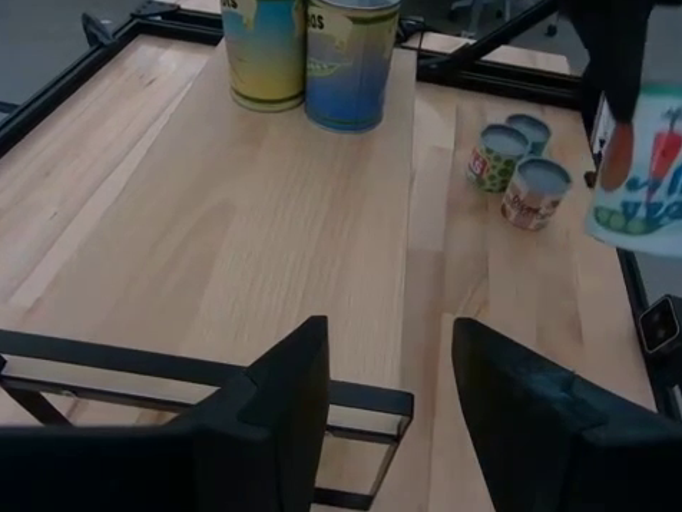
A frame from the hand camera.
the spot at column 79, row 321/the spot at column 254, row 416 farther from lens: spot at column 79, row 321
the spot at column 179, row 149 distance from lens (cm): 35.1
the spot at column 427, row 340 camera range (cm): 43.0
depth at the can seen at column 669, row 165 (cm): 22.8
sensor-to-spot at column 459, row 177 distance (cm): 58.8
